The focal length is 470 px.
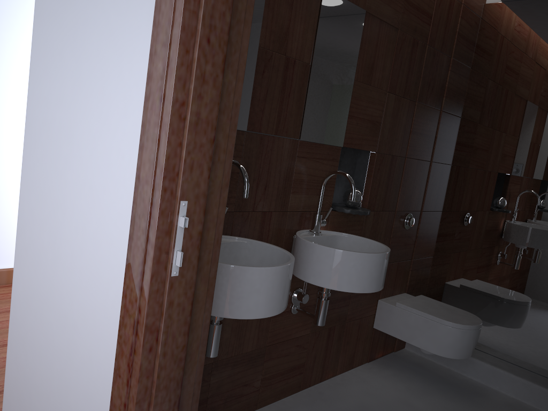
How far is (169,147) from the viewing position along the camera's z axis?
2.62 ft

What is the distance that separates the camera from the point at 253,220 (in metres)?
1.96

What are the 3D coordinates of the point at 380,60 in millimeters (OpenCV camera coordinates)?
(531, -724, 2373)

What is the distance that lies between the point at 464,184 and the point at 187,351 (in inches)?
104

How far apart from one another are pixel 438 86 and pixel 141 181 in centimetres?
244

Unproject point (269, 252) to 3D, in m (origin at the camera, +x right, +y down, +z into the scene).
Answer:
(-0.02, 0.18, 1.78)

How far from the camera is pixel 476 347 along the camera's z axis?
306 cm

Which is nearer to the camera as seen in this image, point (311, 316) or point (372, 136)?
point (311, 316)

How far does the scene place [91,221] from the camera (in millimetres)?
1086

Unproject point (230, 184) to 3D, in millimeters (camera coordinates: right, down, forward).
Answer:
(-168, -81, 1826)

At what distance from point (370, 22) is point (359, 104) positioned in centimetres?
38

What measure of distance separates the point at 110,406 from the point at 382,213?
6.65 feet

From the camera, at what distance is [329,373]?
2623mm

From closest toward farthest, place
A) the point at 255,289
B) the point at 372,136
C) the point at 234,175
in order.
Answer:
the point at 255,289 < the point at 234,175 < the point at 372,136

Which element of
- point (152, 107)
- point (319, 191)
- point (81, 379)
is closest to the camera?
point (152, 107)

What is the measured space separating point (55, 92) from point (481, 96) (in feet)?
8.74

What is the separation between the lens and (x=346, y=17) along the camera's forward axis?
2.11 metres

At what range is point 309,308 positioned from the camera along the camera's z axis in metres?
2.36

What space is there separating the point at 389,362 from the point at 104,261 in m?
2.39

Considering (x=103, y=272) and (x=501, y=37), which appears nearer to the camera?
(x=103, y=272)

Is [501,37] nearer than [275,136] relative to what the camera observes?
No

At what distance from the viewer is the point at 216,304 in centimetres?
144

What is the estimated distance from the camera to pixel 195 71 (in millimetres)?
793
